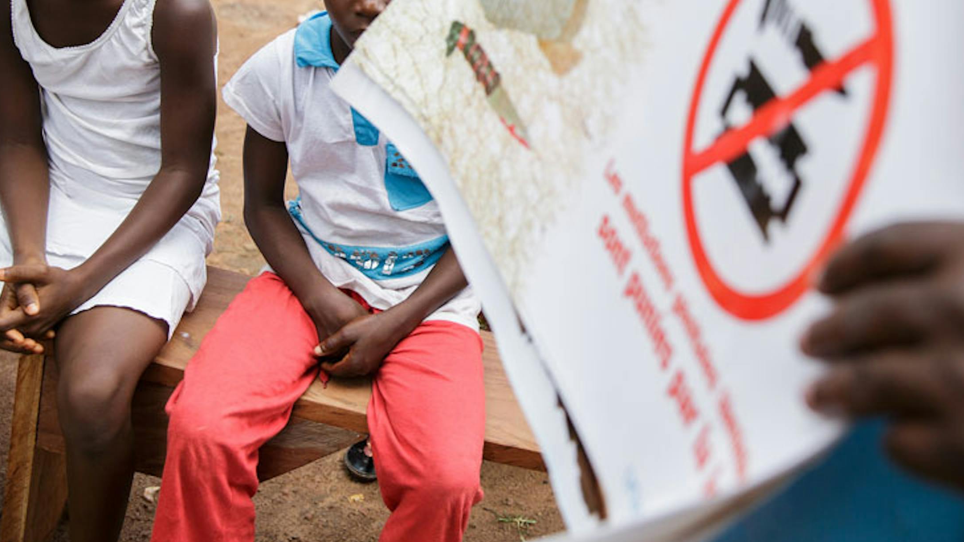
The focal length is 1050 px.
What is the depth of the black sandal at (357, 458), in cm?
291.0
